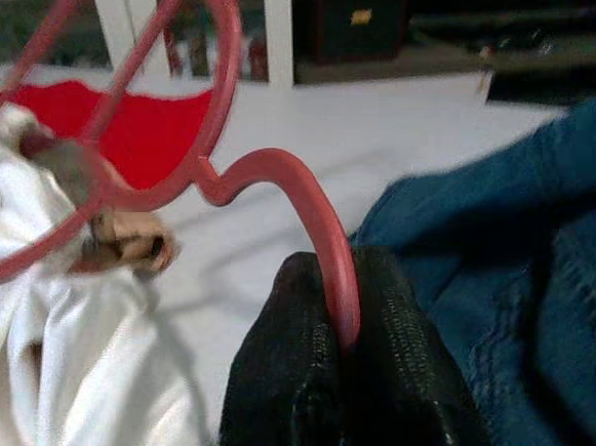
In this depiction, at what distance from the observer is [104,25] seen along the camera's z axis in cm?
92.1

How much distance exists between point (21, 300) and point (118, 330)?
0.043m

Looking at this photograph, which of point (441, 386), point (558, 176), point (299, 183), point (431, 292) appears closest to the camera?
point (441, 386)

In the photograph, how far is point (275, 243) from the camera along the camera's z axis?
0.318m

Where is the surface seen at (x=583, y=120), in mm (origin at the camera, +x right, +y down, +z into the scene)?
(109, -39, 158)

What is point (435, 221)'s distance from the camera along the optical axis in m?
0.204

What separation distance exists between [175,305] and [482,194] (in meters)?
0.193

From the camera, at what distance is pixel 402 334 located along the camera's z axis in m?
0.063

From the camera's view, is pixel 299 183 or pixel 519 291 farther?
pixel 519 291

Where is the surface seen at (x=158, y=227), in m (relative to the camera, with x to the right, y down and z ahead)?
(-0.102, 0.003, 0.300)

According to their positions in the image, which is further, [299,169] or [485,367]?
[485,367]

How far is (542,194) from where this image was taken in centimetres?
16.9

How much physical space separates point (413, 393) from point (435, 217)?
0.158 metres

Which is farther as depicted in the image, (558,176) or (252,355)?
(558,176)

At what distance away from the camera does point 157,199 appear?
138mm

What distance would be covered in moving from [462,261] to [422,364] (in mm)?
178

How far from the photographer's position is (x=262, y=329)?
0.069 metres

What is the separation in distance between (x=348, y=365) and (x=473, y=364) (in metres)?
0.145

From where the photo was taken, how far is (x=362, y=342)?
0.215 feet

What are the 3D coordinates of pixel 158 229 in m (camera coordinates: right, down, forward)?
(-0.101, 0.005, 0.298)

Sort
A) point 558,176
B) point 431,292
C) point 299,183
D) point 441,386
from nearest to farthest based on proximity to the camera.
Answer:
point 441,386 → point 299,183 → point 558,176 → point 431,292

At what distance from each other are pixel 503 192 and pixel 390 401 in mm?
149

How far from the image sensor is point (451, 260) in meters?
0.224
